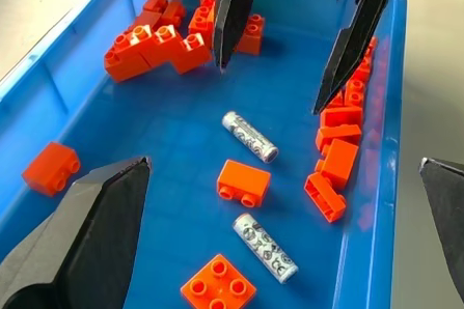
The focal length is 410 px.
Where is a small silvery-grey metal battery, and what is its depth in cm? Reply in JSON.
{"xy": [256, 237], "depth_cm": 23.2}
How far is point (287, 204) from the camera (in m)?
0.260
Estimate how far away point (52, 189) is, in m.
0.248
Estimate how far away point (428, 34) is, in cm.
39.0
